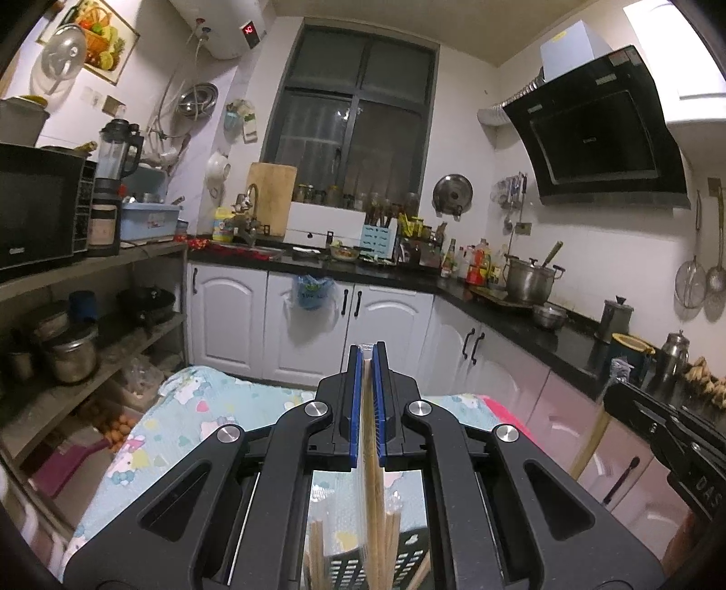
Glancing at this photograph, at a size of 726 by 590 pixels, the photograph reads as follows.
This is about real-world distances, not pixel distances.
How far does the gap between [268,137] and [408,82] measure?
3.817ft

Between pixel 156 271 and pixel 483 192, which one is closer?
pixel 156 271

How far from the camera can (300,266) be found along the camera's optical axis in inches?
49.68

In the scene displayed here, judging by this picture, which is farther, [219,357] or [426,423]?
[219,357]

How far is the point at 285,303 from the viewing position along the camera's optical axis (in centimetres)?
128.9

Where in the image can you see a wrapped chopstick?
[369, 459]

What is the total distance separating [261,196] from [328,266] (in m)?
0.727

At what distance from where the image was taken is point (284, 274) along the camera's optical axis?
4.131ft

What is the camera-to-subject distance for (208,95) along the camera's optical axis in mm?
1116

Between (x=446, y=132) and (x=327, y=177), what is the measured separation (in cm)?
92.9

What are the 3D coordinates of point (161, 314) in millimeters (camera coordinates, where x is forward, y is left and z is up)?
(1014, 897, -111)

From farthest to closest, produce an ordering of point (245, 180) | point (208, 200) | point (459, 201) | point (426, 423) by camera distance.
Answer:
point (459, 201) → point (245, 180) → point (208, 200) → point (426, 423)

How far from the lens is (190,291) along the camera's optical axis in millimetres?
1197

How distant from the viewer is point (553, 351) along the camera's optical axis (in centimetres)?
58.2

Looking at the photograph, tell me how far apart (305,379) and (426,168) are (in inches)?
61.07

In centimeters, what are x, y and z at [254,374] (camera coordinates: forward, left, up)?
(136.0, 57.1, -44.9)

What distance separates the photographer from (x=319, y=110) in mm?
1760

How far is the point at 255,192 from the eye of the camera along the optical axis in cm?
146.2
